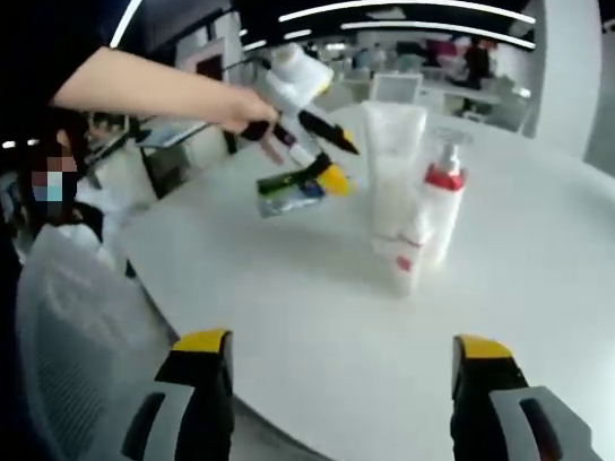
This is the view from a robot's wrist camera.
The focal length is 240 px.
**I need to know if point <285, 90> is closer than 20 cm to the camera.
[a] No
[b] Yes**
a

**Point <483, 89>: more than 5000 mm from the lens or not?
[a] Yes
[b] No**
b

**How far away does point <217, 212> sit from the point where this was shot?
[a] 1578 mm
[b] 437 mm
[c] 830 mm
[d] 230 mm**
b

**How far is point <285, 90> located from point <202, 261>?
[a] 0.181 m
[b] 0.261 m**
b

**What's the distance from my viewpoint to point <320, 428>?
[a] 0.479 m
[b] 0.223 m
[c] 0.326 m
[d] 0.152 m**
d

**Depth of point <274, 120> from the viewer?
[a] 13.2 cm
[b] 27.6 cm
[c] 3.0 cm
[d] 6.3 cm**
b

